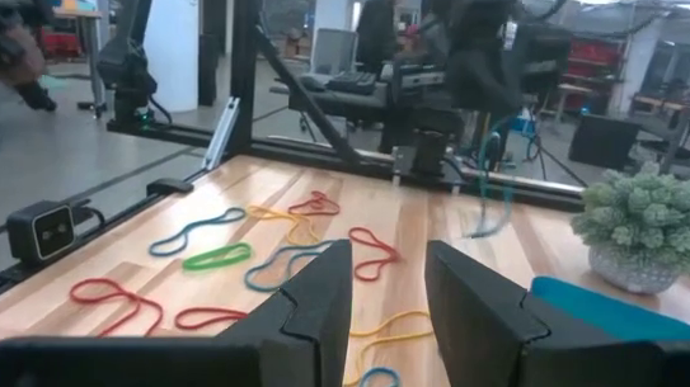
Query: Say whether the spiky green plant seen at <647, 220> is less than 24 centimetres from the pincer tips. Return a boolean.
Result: False
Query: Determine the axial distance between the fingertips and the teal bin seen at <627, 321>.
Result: 19.7 centimetres
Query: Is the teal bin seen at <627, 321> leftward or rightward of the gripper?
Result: Right
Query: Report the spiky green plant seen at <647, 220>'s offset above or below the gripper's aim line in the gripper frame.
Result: Down: 12.9 centimetres
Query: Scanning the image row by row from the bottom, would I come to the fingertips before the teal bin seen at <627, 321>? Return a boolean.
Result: False
